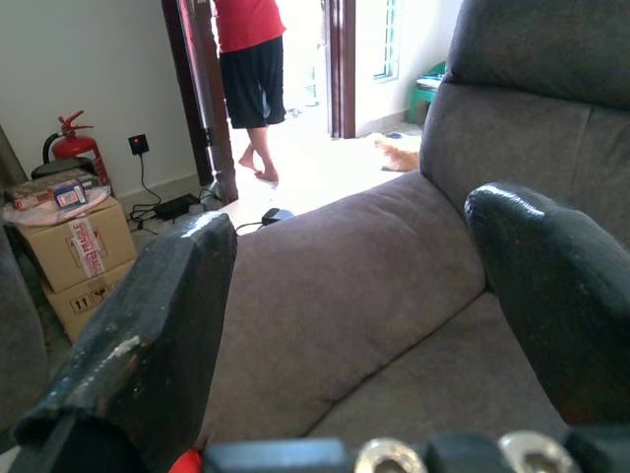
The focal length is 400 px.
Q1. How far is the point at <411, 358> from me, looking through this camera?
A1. 21.1 in

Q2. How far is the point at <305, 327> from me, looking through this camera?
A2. 18.7 in

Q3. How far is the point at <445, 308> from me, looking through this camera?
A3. 23.4 in

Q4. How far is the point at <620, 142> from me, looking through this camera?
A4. 20.6 in

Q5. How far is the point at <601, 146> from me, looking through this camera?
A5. 21.1 in

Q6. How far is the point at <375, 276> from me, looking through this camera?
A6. 21.5 in

